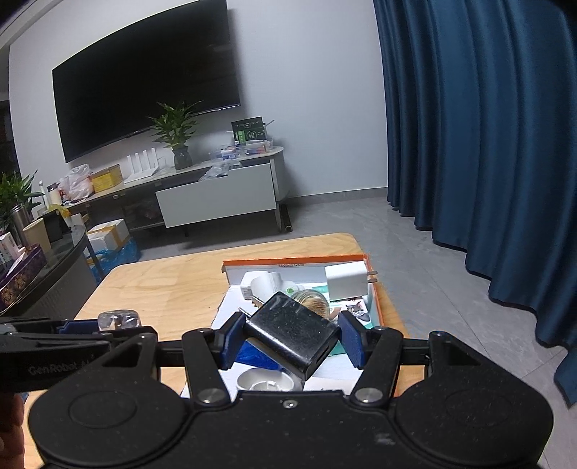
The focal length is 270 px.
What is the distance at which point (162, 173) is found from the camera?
140.6 cm

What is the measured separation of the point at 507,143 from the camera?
629mm

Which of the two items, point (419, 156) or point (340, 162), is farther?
point (340, 162)

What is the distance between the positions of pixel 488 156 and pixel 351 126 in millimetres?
1010

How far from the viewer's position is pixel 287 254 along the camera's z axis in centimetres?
51.6

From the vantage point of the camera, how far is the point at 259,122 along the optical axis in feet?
4.71

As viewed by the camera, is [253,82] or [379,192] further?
[379,192]

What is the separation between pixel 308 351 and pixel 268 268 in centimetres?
29.6

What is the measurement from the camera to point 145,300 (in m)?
0.44

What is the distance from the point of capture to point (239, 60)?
51.83 inches

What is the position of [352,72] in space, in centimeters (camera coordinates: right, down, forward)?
(38.6, -114.3, 137.7)

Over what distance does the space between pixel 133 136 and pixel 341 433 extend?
194.2cm

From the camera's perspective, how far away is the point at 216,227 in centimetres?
170.4

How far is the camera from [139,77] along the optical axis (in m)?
1.21

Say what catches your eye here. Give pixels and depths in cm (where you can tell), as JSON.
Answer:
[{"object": "black plug adapter", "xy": [292, 337], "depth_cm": 12.6}, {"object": "glass side table", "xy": [43, 274]}]

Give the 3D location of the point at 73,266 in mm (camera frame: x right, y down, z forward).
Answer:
(-696, 40, 648)

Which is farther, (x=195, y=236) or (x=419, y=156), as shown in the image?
(x=195, y=236)

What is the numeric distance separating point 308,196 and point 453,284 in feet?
3.75
